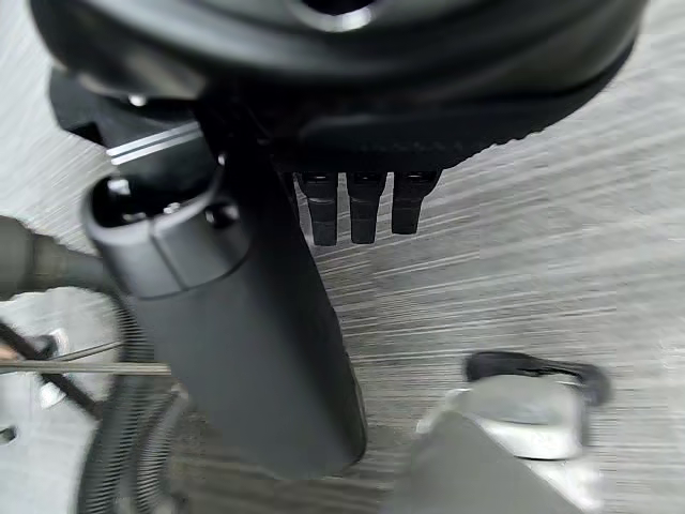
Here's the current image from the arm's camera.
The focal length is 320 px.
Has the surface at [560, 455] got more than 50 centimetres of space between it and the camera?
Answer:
no
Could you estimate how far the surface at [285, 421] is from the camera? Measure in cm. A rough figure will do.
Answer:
8
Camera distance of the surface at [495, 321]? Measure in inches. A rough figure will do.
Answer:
20
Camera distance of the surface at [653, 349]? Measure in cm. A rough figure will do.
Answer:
43
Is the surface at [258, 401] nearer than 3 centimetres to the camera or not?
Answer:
no
